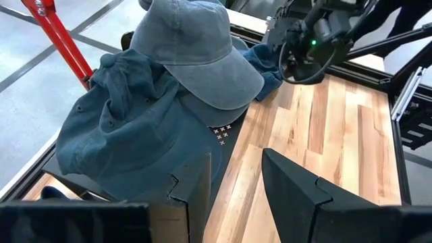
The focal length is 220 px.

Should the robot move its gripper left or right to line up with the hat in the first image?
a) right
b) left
b) left

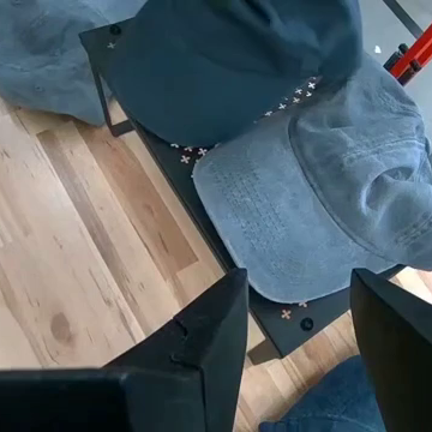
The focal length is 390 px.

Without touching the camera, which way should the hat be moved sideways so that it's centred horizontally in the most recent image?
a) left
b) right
a) left

